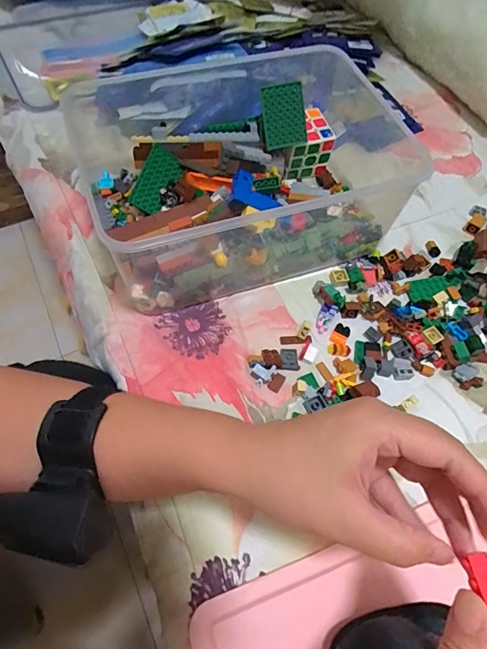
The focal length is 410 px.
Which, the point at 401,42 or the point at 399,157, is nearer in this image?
the point at 399,157

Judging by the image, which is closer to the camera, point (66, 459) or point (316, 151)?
point (66, 459)

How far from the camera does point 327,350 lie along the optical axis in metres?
0.405

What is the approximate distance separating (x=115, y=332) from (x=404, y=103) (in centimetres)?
54.4

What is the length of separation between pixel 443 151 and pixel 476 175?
0.181 feet

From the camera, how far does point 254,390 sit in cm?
37.9

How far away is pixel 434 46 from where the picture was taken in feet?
1.932

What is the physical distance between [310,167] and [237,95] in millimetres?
123

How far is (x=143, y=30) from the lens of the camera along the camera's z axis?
665 millimetres

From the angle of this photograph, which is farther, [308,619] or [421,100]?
[421,100]

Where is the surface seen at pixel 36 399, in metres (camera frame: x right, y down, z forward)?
(-0.143, 0.052, 0.283)

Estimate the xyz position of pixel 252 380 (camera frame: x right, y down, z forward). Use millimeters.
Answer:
(8, 52, 383)

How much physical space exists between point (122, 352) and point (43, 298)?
0.717 meters

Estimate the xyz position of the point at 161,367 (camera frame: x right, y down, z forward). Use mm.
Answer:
(-76, 40, 381)

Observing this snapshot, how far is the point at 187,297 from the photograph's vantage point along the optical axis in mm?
419

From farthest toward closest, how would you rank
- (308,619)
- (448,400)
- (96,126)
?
(96,126) > (448,400) > (308,619)

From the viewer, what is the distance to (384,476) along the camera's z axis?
0.796ft

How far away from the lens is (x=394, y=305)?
43.0 centimetres

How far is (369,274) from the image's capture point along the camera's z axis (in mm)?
457

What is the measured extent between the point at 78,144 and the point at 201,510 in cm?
48.2

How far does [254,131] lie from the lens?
48.2cm

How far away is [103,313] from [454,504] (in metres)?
0.338

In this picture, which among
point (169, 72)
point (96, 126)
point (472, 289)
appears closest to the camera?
point (472, 289)
